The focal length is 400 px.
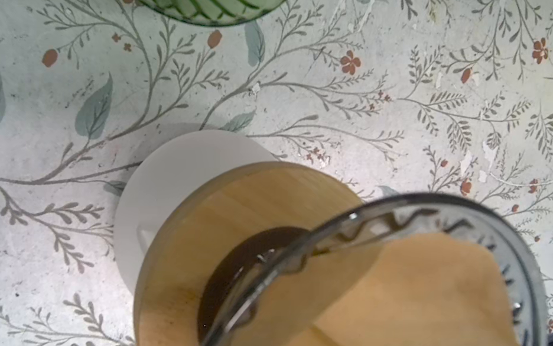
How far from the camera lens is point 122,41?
193 mm

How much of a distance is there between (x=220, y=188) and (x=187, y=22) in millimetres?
54

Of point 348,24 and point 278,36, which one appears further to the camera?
point 348,24

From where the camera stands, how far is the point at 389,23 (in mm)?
268

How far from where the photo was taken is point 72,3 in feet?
0.59

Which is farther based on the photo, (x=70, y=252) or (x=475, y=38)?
(x=475, y=38)

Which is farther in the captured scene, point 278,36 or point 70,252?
point 278,36

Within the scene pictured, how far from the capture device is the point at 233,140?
0.22 metres

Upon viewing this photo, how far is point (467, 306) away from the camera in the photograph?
0.12 m

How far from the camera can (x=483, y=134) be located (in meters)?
0.33

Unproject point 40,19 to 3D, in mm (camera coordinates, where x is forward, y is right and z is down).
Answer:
(175, -110, -66)

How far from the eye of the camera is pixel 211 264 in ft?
0.42

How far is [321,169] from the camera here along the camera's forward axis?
0.863 ft

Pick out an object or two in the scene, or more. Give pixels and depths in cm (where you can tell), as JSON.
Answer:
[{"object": "clear ribbed glass dripper", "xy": [520, 275]}, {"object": "white cup", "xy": [174, 171]}, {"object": "round wooden collar", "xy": [217, 220], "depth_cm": 12.9}]

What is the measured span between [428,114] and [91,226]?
0.771ft

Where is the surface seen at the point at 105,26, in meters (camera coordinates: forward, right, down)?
(0.188, -0.084, -0.067)

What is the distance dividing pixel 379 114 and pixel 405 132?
2.7cm
